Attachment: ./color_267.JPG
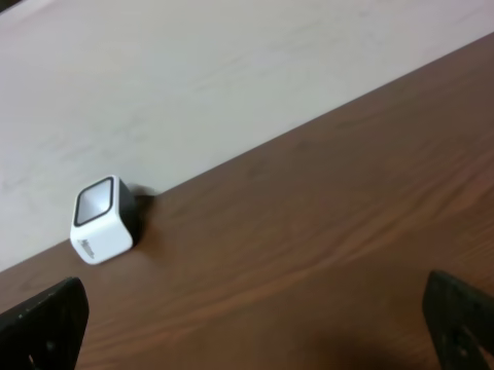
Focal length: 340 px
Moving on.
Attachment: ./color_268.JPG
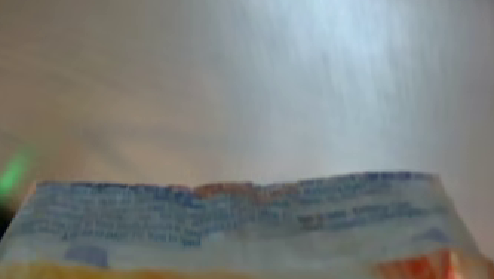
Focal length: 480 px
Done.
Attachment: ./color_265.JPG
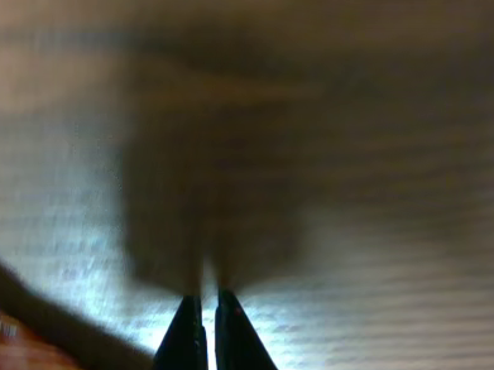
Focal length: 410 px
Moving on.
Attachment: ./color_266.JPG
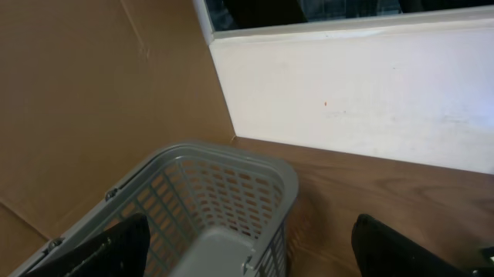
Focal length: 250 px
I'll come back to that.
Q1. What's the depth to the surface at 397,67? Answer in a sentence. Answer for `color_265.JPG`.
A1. Along the camera's viewing axis, the surface at 397,67 is 3.7 in out.

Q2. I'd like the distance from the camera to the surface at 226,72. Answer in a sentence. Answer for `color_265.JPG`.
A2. The z-distance from the camera to the surface at 226,72 is 3.6 in.

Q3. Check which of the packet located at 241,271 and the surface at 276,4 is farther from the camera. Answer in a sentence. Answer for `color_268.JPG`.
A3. Of the packet located at 241,271 and the surface at 276,4, the more remote from the camera is the surface at 276,4.

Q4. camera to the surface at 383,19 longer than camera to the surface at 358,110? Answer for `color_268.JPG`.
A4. No

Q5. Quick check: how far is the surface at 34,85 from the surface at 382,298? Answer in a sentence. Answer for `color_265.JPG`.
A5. The Euclidean distance from the surface at 34,85 to the surface at 382,298 measures 3.9 in.

